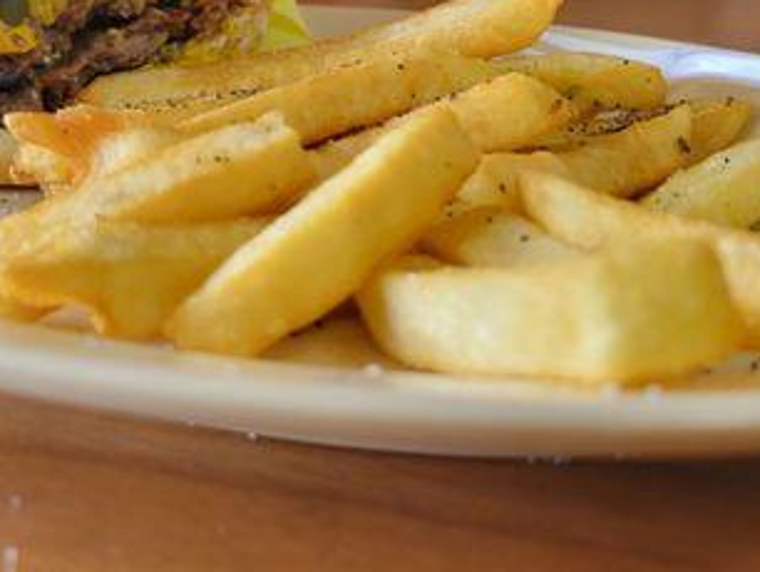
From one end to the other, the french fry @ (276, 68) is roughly 9.7 cm.
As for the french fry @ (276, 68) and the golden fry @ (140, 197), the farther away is the french fry.
